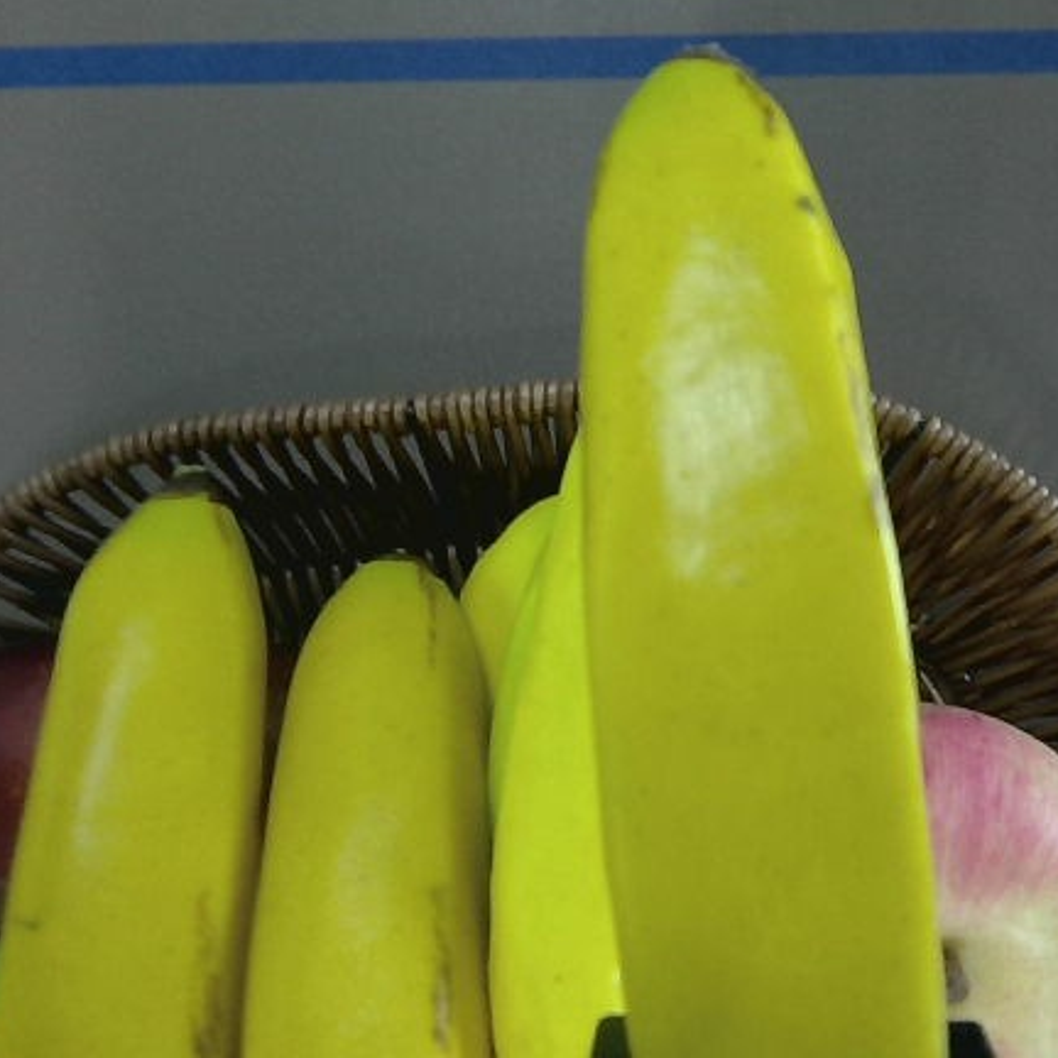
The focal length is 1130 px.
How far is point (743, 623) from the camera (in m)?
0.101
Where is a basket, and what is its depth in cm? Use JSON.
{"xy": [1037, 630], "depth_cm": 25.2}
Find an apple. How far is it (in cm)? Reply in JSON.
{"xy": [1042, 880], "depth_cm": 20.0}
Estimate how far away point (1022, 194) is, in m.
0.277
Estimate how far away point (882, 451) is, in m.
0.240
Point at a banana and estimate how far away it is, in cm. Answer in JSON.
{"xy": [133, 873], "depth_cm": 17.9}
